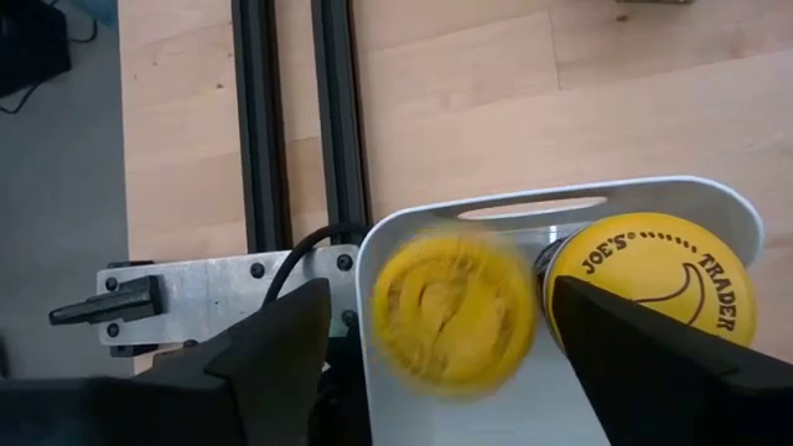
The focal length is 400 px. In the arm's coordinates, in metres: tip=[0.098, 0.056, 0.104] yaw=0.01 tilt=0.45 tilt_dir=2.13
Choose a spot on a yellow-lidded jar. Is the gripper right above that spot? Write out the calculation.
Yellow-lidded jar: pixel (455, 286)
Where the gripper would land: (441, 293)
Error right in the picture ≈ 0.004 m
Error up in the picture ≈ 0.002 m
Picture right, in the arm's axes = (cos(yaw), sin(yaw)) = (cos(0.01), sin(0.01)) = (1.000, 0.010)
Picture up, in the arm's axes = (-sin(yaw), cos(yaw)) = (-0.010, 1.000)
Move = error right · picture right + error up · picture up = 0.004 · (1.000, 0.010) + 0.002 · (-0.010, 1.000) = (0.004, 0.002) m
New position = tip + move = (0.098, 0.056) + (0.004, 0.002) = (0.102, 0.058) m
Distance to move = √(0.004² + 0.002²) = 0.004 m
Lined up (within 0.02 m)? 0.004 < 0.02, so yes
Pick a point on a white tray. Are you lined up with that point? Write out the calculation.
White tray: pixel (538, 413)
Where the gripper would land: (441, 293)
Error right in the picture ≈ 0.035 m
Error up in the picture ≈ -0.075 m
Picture right, in the arm's axes = (cos(yaw), sin(yaw)) = (cos(0.01), sin(0.01)) = (1.000, 0.010)
Picture up, in the arm's axes = (-sin(yaw), cos(yaw)) = (-0.010, 1.000)
Move = error right · picture right + error up · picture up = 0.035 · (1.000, 0.010) + (-0.075) · (-0.010, 1.000) = (0.036, -0.075) m
New position = tip + move = (0.098, 0.056) + (0.036, -0.075) = (0.134, -0.019) m
Distance to move = √(0.036² + (-0.075)²) = 0.083 m
Lined up (within 0.02 m)? 0.083 ≥ 0.02, so no
